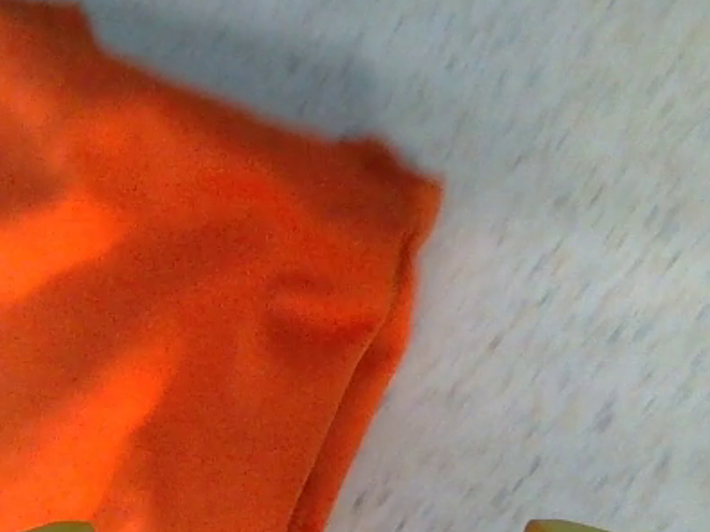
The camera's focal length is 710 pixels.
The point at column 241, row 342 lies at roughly 20.9 cm from the camera.
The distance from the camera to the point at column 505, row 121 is 26.5 cm.
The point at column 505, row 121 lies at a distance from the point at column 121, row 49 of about 15.6 cm.
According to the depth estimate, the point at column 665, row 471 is 23.5 cm from the camera.
